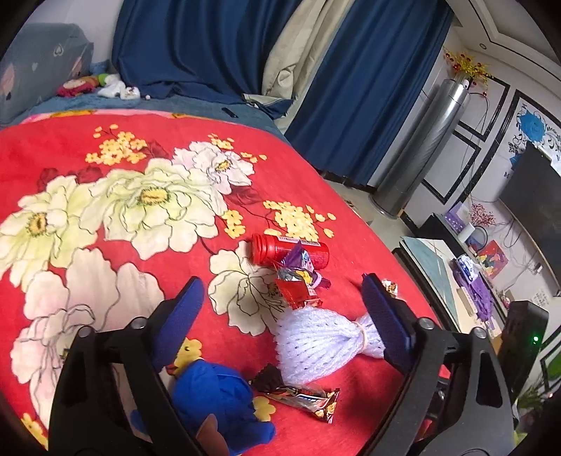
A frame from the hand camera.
Would you say the red wrapper at 298,291 or the red bottle at 281,249 is farther from the camera?

I think the red bottle.

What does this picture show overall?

A robot gripper reaches over a cloth with a large flower pattern, where a few small items lie, in a room with curtains and a desk.

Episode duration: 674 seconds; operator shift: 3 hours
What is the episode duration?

674 seconds.

How much distance lies between the red wrapper at 298,291 and the purple wrapper at 302,258, point to point?

approx 2.4 inches

How much farther off is the surface at 312,216 than the surface at 161,320?

The surface at 312,216 is farther by 10.7 inches.

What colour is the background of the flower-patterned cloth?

Red.

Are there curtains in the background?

Yes, there are.

